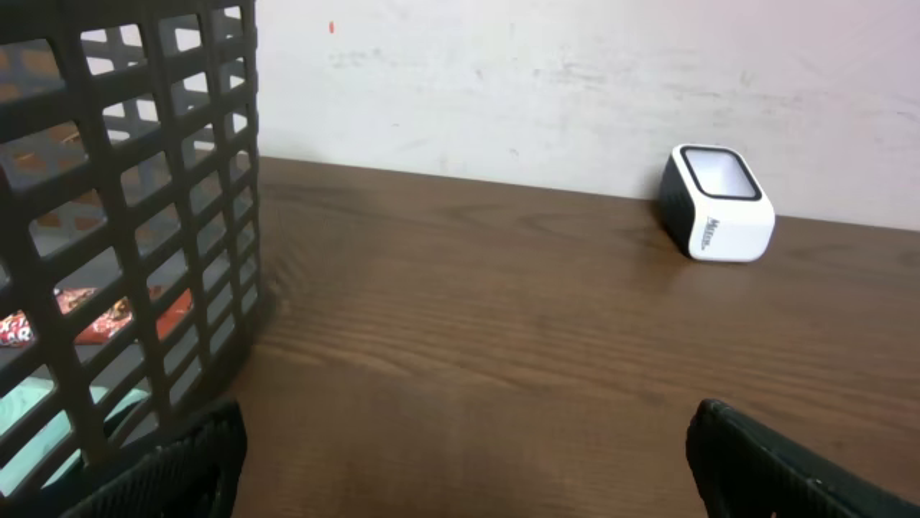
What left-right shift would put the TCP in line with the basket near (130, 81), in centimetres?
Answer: I'd say 11.1 cm left.
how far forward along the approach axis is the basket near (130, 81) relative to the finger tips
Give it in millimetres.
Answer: 93 mm or so.
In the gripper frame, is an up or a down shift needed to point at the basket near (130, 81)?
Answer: The gripper should go up.
